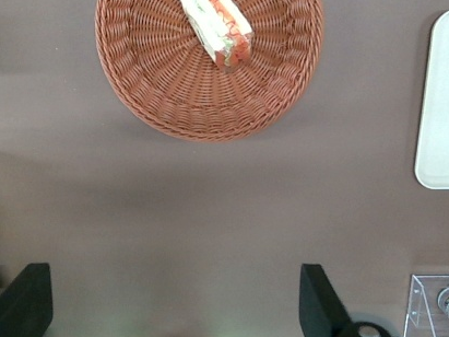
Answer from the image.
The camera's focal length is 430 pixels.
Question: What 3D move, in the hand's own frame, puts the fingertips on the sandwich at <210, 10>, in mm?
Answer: In the end effector's own frame, reaching the sandwich at <210, 10> takes a move of 14 mm to the right, 140 mm up and 357 mm forward.

